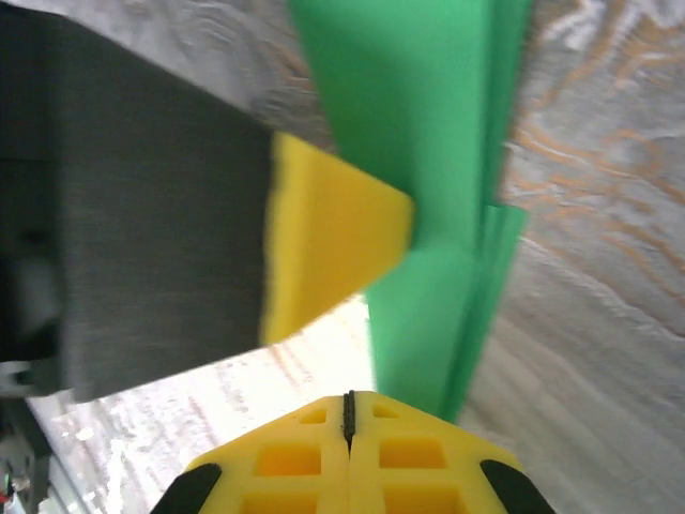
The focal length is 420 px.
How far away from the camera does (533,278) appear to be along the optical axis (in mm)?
82

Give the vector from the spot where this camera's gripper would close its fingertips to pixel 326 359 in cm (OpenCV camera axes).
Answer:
(-0.6, -0.7, 2.5)

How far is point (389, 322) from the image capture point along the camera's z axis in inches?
4.07

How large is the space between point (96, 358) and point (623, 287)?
0.293 ft

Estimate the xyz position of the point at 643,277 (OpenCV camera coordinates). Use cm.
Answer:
(5.2, 0.4, 7.1)

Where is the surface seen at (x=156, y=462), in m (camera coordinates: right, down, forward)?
(-0.086, 0.094, 0.189)

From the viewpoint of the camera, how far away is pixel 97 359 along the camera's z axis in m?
0.07

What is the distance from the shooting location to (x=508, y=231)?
8.4 centimetres

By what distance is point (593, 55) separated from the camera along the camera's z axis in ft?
0.23

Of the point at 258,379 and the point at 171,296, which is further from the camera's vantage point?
the point at 258,379

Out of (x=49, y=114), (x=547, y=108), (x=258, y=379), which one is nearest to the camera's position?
(x=49, y=114)

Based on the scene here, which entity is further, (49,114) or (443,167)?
(443,167)

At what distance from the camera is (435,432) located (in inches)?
2.83

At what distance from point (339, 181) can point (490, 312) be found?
4.4cm

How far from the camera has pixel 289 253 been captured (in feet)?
0.22

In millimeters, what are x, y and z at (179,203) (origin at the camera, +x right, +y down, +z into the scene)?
(-24, -8, 62)

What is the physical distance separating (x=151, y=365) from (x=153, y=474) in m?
0.16

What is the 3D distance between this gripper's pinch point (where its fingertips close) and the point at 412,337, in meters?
0.02

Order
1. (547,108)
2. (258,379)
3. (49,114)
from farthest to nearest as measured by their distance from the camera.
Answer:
1. (258,379)
2. (547,108)
3. (49,114)

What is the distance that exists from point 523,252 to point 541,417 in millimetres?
34

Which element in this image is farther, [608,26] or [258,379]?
[258,379]

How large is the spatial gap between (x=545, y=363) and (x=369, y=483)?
0.148 ft

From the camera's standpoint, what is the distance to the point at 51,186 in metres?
0.06

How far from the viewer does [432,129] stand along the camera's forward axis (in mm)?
88

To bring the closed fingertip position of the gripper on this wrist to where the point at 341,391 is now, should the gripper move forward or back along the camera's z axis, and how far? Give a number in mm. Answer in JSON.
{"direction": "forward", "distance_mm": 23}

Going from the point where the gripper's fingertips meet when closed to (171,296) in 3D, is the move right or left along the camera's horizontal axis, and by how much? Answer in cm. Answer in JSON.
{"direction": "left", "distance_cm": 2.8}

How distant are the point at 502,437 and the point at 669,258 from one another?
4.8 centimetres
